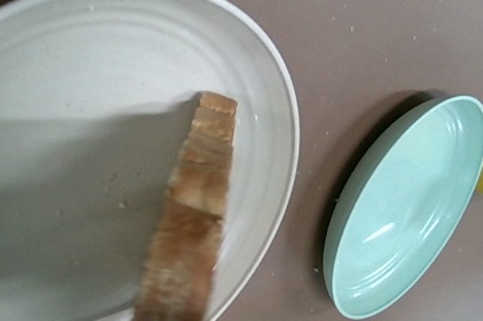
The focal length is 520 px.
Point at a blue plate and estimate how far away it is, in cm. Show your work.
Pixel: (400, 207)
Edge pixels: (339, 308), (466, 96)
Size in pixels = sqrt((466 - 339)^2 + (308 - 96)^2) = 247 px
True size ≈ 19.6 cm
Depth = focal length * true size / size in pixels = 520 * 19.6 / 247 = 41.3 cm
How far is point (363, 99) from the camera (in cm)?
34.9
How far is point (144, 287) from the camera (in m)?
0.14
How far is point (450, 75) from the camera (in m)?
0.42
